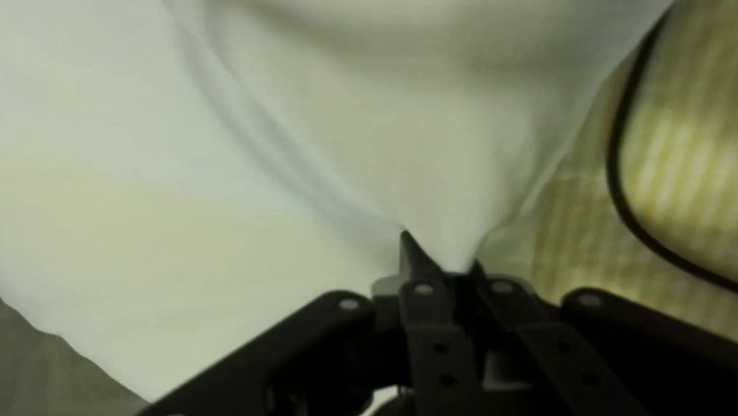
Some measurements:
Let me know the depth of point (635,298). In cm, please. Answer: Looks like 25.1 centimeters.
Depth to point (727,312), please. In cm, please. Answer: 23.2 centimeters.
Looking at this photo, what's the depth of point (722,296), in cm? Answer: Looks like 23.1 centimeters.
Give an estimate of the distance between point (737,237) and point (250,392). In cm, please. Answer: Roughly 21.0 centimeters in a straight line.
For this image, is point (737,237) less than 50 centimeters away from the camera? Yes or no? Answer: yes
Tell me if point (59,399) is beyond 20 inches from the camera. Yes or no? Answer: yes
